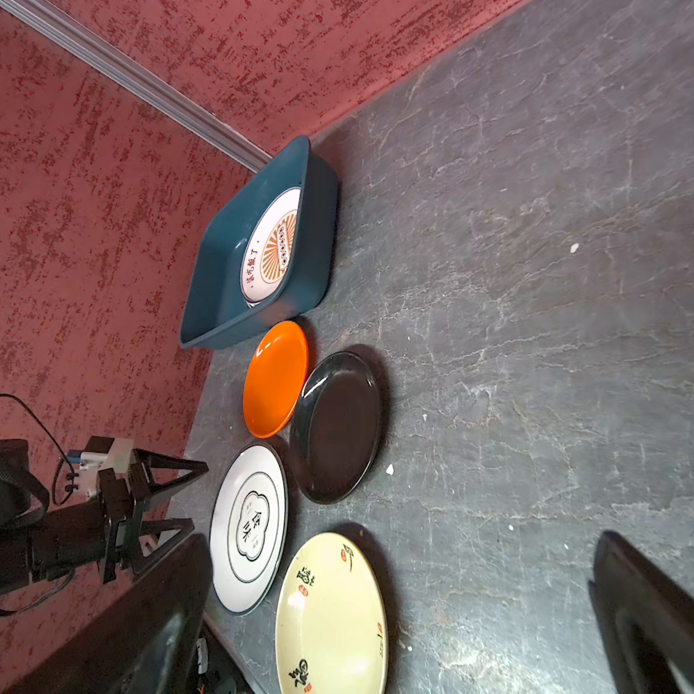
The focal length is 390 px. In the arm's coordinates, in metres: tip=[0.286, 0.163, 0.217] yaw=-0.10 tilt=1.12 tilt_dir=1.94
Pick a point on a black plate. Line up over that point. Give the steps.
Black plate: at (338, 410)
Where the gripper would land: (629, 550)
Offset right in the image ≈ -0.258 m
Offset up in the image ≈ 0.131 m
Image right, in the arm's axes = (cos(yaw), sin(yaw)) = (cos(-0.10), sin(-0.10)) = (0.995, -0.100)
Image up, in the arm's axes = (-sin(yaw), cos(yaw)) = (0.100, 0.995)
Move = offset right × image right + offset up × image up = -0.258 × (0.995, -0.100) + 0.131 × (0.100, 0.995) = (-0.244, 0.156) m
Goal = tip + move = (0.286, 0.163) + (-0.244, 0.156) = (0.042, 0.319) m
Distance to move = √((-0.244)² + 0.156²) = 0.290 m
Lined up before moving (within 0.02 m)? 0.290 ≥ 0.02, so no
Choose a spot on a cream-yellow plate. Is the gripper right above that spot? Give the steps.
Cream-yellow plate: at (330, 620)
Where the gripper would land: (629, 550)
Offset right in the image ≈ -0.269 m
Offset up in the image ≈ -0.053 m
Image right, in the arm's axes = (cos(yaw), sin(yaw)) = (cos(-0.10), sin(-0.10)) = (0.995, -0.100)
Image up, in the arm's axes = (-sin(yaw), cos(yaw)) = (0.100, 0.995)
Move = offset right × image right + offset up × image up = -0.269 × (0.995, -0.100) + (-0.053) × (0.100, 0.995) = (-0.273, -0.026) m
Goal = tip + move = (0.286, 0.163) + (-0.273, -0.026) = (0.013, 0.137) m
Distance to move = √((-0.273)² + (-0.026)²) = 0.274 m
Lined up (within 0.02 m)? 0.274 ≥ 0.02, so no
